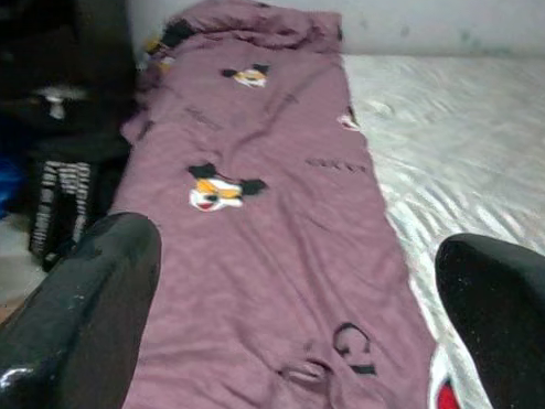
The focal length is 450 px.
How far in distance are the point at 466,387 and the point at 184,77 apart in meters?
0.86

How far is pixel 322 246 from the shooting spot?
1.981 ft

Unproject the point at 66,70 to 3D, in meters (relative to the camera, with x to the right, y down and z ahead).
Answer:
(-0.442, -0.289, 0.967)

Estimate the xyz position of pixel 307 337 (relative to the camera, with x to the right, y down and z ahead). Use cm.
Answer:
(3.7, 14.2, 47.2)

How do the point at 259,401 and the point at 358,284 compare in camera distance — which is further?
the point at 358,284

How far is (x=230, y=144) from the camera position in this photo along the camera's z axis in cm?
81.8

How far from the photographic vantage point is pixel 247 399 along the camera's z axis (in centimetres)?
41.0

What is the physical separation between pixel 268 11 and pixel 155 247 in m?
1.22

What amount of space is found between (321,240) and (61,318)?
0.56 metres

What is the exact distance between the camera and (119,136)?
3.604 ft

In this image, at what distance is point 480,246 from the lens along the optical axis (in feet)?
0.28

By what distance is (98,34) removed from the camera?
3.320 ft

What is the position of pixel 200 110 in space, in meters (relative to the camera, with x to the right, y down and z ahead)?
(-0.147, -0.189, 0.911)

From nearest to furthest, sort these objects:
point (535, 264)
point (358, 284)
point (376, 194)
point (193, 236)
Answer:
point (535, 264), point (358, 284), point (193, 236), point (376, 194)

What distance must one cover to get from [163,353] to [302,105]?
637 millimetres

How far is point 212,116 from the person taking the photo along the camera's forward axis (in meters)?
0.90

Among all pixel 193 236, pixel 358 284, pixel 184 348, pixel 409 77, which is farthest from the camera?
pixel 409 77

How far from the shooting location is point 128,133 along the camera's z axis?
3.704 ft

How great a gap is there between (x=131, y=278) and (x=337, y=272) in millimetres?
495

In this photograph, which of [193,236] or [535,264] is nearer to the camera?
[535,264]

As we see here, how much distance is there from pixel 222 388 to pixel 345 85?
0.81m

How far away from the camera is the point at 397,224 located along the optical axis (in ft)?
2.22

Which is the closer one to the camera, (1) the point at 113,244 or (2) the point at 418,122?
(1) the point at 113,244
